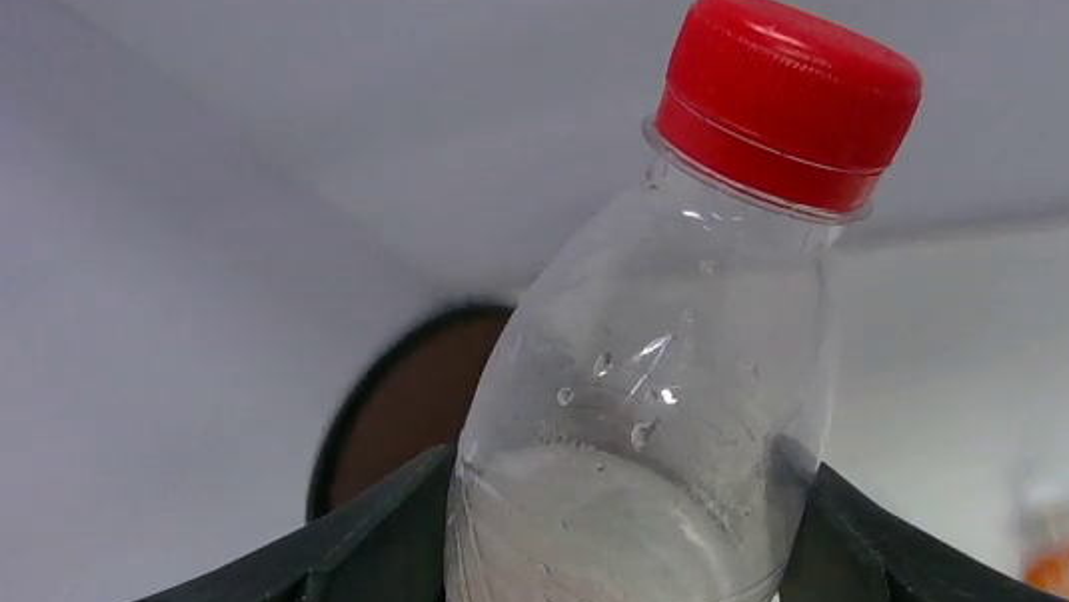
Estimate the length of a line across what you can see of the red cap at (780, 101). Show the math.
Real size ≈ 3.1 cm
Opposite edges: (671, 58), (896, 148)
Size in the image = √((896 - 671)² + (148 - 58)²) = 242 px
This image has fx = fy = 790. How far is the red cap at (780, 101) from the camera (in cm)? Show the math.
Depth = focal length · real size / size in the image = 790 · 3.1 / 242 = 10.1 cm
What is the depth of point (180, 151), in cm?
67.6
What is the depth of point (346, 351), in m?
0.81
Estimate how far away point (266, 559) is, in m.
0.09
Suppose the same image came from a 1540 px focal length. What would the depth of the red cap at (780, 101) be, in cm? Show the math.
Depth = focal length · real size / size in the image = 1540 · 3.1 / 242 = 19.7 cm
